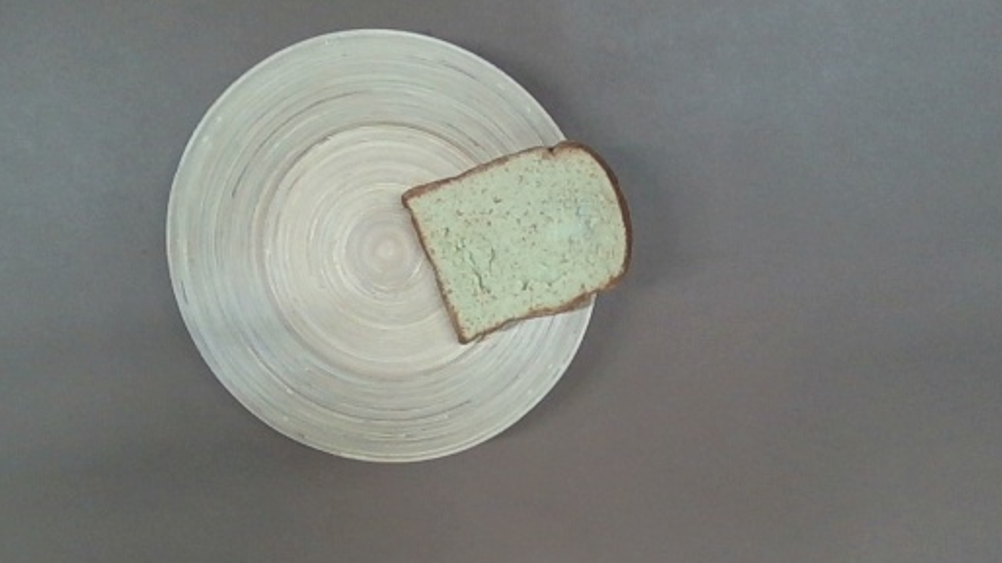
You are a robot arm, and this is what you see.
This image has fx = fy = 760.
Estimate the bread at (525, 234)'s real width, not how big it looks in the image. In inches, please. approx. 5.5 inches
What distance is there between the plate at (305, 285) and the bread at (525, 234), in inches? approx. 6.8 inches
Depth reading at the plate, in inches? approx. 22.0 inches
